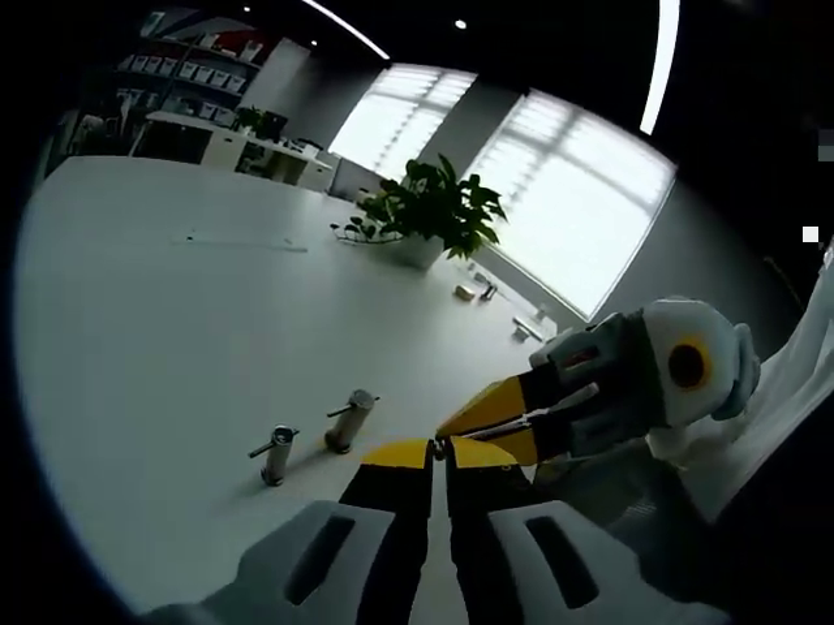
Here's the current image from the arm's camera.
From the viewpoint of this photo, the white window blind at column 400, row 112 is 285 cm away.
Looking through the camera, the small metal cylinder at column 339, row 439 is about 21 cm away.
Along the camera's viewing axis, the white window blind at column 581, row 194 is 204 cm out.
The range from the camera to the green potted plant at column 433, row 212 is 78 cm.
